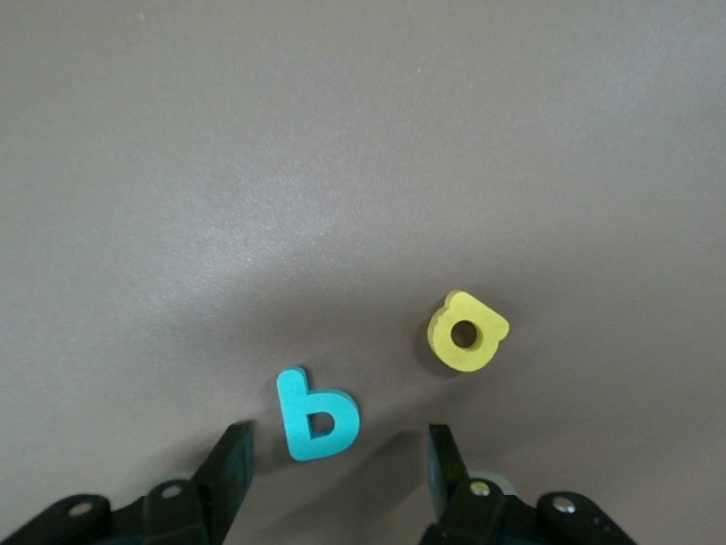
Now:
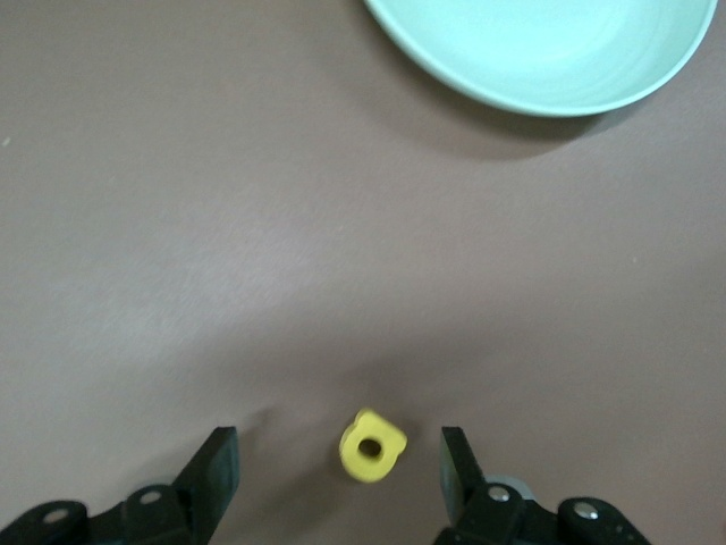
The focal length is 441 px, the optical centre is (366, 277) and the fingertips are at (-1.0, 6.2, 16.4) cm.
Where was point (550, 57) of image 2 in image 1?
out of view
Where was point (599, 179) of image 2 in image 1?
out of view
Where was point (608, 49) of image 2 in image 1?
out of view
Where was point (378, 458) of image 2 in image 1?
[474, 347]
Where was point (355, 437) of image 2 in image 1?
[447, 320]
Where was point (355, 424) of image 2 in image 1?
[447, 306]
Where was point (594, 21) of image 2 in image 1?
out of view
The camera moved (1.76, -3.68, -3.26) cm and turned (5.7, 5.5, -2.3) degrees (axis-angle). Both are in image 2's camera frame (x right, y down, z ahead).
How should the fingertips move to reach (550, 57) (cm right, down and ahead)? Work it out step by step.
Match in image 1: out of view, so can't triangulate
Estimated depth: about 22.3 cm
Right of the camera: about 9.4 cm
Down from the camera: about -11.3 cm
Offset = (right, down, depth) - fingertips = (9.4, -11.3, 22.3) - (-1.0, 6.2, 16.4) = (10.4, -17.5, 5.9) cm
Between the fingers? no
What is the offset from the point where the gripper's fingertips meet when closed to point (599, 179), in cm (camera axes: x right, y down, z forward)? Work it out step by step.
Match in image 1: out of view, so can't triangulate
Estimated depth: about 23.2 cm
Right of the camera = (x - centre x) * depth / focal length = (599 - 366) * 23.2 / 441 = 12.3 cm
Down from the camera = (y - centre y) * depth / focal length = (179 - 277) * 23.2 / 441 = -5.2 cm
Offset = (right, down, depth) - fingertips = (12.3, -5.2, 23.2) - (-1.0, 6.2, 16.4) = (13.3, -11.4, 6.8) cm
Between the fingers? no
